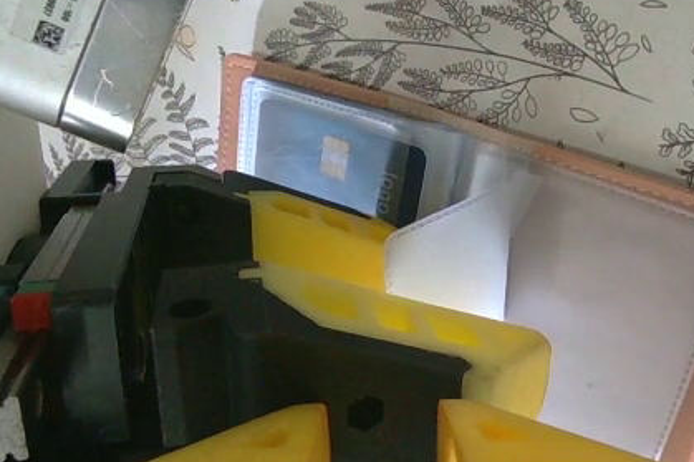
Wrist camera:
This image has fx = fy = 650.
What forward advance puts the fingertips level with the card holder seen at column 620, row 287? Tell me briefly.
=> It's 5.6 cm.
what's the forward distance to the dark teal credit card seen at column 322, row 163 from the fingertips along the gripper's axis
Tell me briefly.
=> 10.6 cm forward.
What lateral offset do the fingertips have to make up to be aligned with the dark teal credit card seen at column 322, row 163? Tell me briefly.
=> Estimate: 1.6 cm to the left.
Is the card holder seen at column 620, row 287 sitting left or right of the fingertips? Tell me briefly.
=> Should be right.
